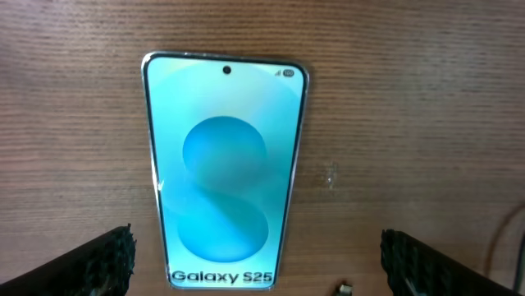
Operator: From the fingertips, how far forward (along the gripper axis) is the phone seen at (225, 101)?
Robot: 1.9in
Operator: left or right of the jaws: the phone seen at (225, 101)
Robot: left
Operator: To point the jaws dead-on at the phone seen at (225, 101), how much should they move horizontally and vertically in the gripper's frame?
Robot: left by 0.6in, up by 1.5in
